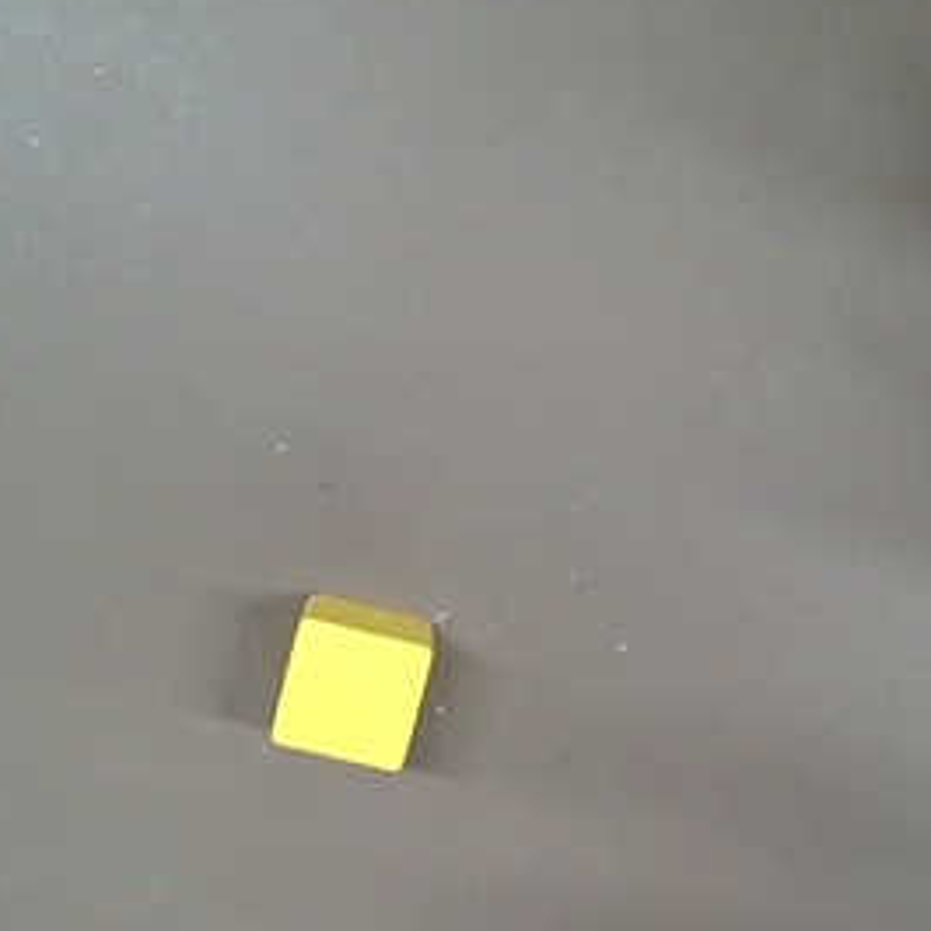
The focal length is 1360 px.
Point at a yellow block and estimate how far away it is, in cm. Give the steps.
Location: (355, 684)
Edges: (288, 666), (420, 699)
Apparent span = √((420 − 288)² + (699 − 666)²) = 136 px
True span ≈ 4.9 cm
Distance = focal length × true span / apparent span = 1360 × 4.9 / 136 = 49.0 cm
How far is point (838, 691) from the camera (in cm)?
55.3
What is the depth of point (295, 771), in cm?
54.8
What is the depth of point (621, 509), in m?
0.533
